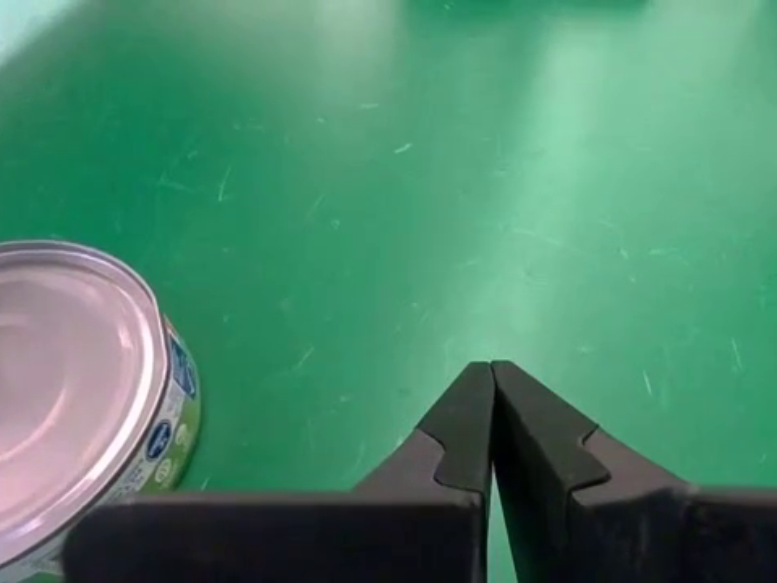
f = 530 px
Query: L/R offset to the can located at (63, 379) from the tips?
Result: left 10.0 cm
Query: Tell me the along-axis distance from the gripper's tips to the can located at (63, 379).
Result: roughly 1.1 cm
